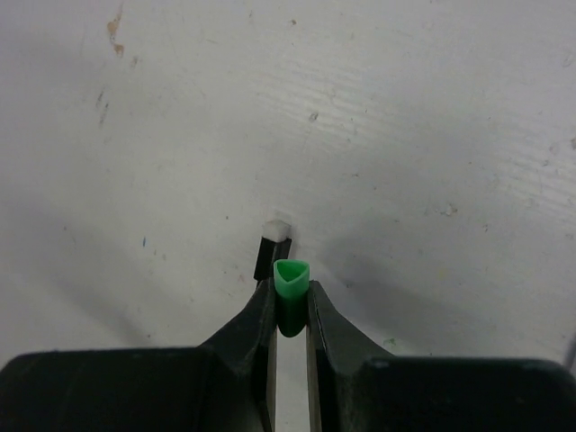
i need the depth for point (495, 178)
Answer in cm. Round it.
~14 cm
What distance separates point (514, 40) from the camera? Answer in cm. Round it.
~13 cm
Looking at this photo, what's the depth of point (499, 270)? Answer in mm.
~145 mm
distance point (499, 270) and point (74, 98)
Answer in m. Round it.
~0.27 m
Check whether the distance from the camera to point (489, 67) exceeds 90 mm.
Yes
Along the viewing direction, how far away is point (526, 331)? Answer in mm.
~143 mm
